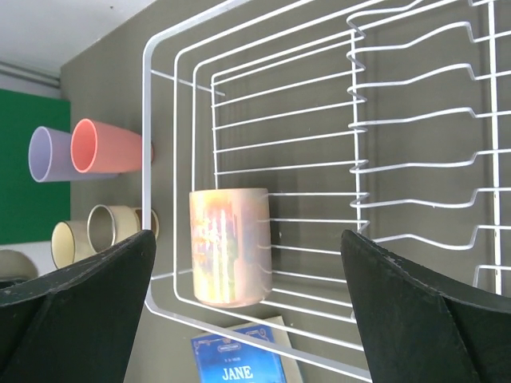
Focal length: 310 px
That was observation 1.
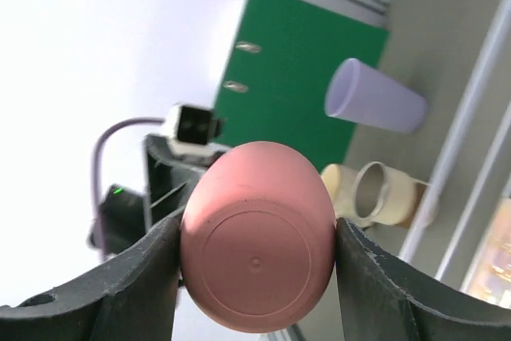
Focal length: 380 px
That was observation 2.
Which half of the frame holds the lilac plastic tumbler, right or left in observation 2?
right

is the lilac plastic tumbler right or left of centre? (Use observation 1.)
left

